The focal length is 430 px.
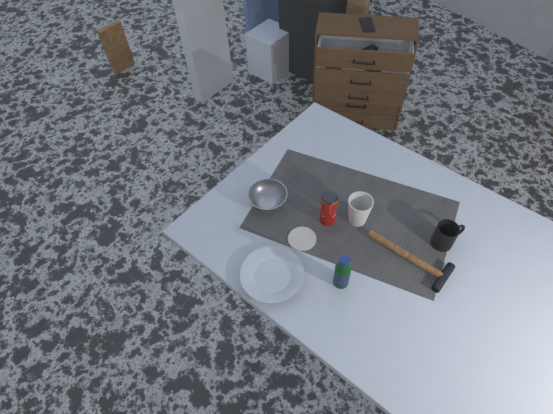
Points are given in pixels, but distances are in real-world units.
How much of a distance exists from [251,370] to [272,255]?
0.83 metres

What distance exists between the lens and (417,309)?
1298 millimetres

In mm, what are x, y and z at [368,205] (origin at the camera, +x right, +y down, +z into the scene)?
(314, -4, 1455)

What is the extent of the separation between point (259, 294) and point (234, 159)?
1.60 m

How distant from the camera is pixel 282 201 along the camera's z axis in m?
1.54

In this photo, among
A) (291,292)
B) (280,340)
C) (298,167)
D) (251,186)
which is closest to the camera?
(291,292)

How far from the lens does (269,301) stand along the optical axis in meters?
1.31

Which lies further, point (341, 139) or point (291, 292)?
point (341, 139)

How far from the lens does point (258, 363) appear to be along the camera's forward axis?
6.573 feet

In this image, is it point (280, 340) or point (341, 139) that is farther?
point (280, 340)

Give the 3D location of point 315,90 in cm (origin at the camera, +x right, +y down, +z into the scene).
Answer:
(24.1, -72.0, 264.5)

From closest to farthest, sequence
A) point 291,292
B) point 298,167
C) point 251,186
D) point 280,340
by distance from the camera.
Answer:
1. point 291,292
2. point 251,186
3. point 298,167
4. point 280,340

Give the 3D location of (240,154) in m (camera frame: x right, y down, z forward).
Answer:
(-0.239, -0.344, 2.825)

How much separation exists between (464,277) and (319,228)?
48.7 cm

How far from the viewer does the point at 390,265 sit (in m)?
1.39

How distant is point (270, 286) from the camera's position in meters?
1.35

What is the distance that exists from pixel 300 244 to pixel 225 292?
3.004 feet

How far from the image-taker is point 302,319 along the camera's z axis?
50.83 inches

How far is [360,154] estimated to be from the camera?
1695mm

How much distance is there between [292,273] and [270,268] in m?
0.07

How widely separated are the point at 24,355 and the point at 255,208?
1460 millimetres

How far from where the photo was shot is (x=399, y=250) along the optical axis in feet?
4.58
